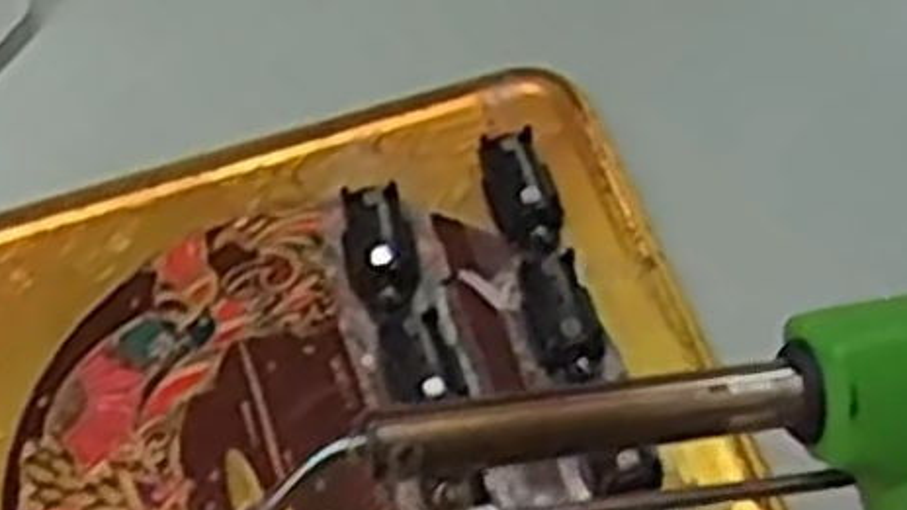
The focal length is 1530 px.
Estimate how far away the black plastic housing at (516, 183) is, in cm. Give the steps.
Opposite edges: (503, 133), (544, 256)
Real size: about 3.4 cm
Size in the image = sqrt((544 - 503)^2 + (256 - 133)^2) = 130 px
Distance = focal length * real size / size in the image = 1530 * 3.4 / 130 = 40.0 cm
